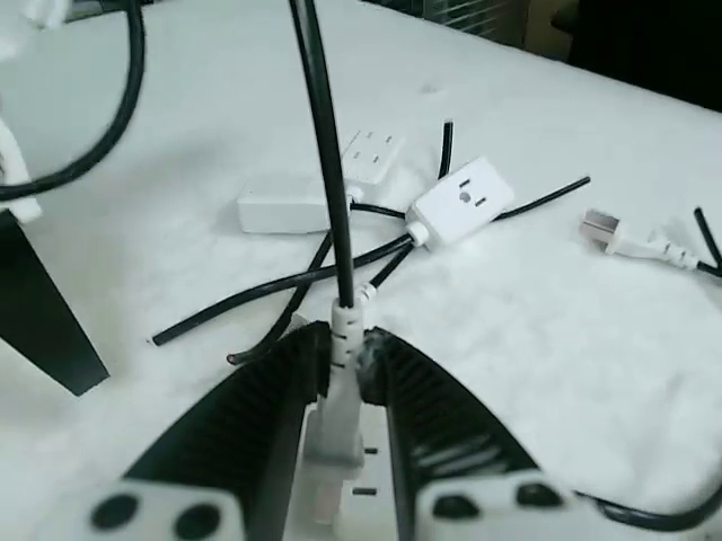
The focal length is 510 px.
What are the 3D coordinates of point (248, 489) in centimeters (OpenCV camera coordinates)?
(-1.9, 3.5, 8.1)

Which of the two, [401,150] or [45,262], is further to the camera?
[401,150]

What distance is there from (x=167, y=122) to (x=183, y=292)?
0.534 ft

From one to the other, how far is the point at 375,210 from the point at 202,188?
0.325 ft

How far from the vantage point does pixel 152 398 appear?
191mm

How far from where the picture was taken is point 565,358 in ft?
0.678

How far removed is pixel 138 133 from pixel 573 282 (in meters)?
0.276

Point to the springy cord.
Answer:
(328, 169)

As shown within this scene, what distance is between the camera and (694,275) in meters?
0.243

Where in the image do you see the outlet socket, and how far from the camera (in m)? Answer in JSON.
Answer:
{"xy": [465, 202], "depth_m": 0.255}

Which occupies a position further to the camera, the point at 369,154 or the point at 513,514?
the point at 369,154

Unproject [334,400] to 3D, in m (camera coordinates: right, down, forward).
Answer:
(-0.009, 0.033, 0.130)

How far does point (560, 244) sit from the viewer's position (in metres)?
0.258

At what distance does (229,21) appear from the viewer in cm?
47.4

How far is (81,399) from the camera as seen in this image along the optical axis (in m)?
0.190

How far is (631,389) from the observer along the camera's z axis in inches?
7.76

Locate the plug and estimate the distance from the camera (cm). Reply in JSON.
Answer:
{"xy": [335, 423], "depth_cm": 13.2}

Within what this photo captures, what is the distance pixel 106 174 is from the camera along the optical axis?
11.63 inches

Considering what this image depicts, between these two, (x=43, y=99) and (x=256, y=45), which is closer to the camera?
(x=43, y=99)

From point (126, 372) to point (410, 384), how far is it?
0.442ft
